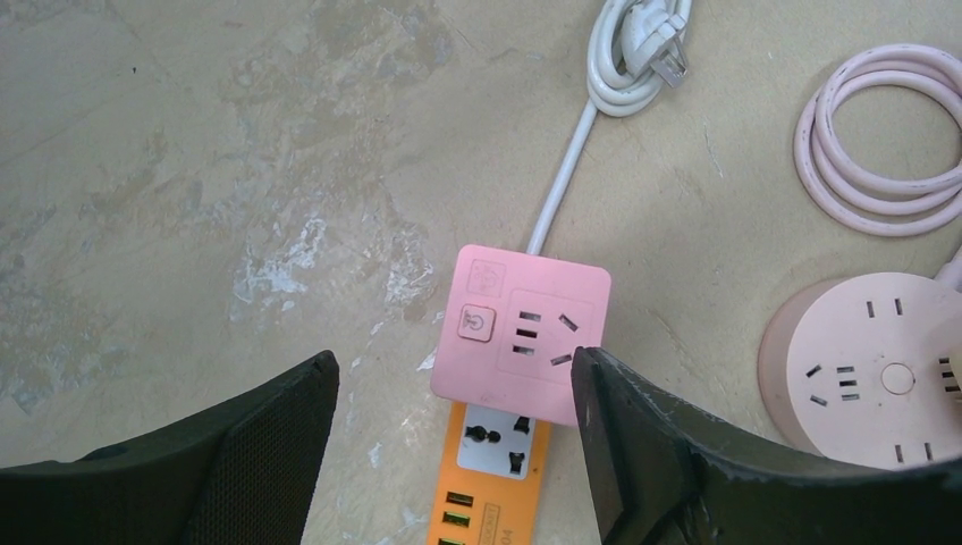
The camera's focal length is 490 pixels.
Query: If the white plug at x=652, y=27 slid sideways at a constant speed, which way, left or right, would get it out of the photo sooner?
Result: Right
Query: If the orange power strip were in the middle of the frame, which direction, right or left, would the camera turn to put the white plug there instead?
Result: Right
Query: After rotating the image 180 degrees, would the square pink socket be shown higher than the orange power strip?
Result: No
Query: After mirroring the image top-to-bottom, which would appear higher, the white plug or the square pink socket?
Result: The square pink socket
